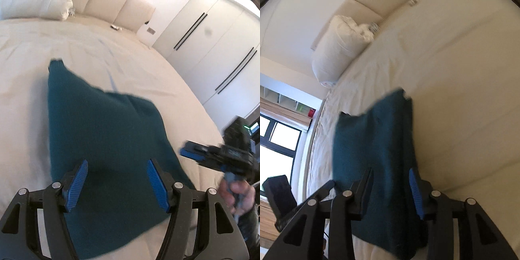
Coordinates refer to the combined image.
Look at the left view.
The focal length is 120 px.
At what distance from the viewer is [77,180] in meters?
0.086

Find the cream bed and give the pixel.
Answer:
[1,90]

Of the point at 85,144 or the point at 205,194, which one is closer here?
the point at 205,194

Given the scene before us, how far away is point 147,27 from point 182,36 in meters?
0.827

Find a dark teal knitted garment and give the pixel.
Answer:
(105, 130)

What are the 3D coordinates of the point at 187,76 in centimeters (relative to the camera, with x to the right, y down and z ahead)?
(109.9, -99.4, 201.1)

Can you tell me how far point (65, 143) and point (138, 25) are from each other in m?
2.175

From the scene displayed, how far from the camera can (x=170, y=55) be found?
216.1 centimetres

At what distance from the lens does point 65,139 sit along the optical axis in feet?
0.424

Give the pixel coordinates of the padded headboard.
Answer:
[121,10]

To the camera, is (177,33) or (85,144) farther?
(177,33)

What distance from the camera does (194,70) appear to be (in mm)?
1880

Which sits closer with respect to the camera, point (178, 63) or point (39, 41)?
point (39, 41)

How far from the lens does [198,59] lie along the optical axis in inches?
69.02

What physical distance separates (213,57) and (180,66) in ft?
2.326

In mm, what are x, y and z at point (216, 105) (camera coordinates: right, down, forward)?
(1463, -393, 1683)

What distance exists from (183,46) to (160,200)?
271.8 centimetres

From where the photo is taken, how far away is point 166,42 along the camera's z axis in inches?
84.52

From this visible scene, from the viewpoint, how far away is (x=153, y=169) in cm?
10.7

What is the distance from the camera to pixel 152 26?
1.631 m
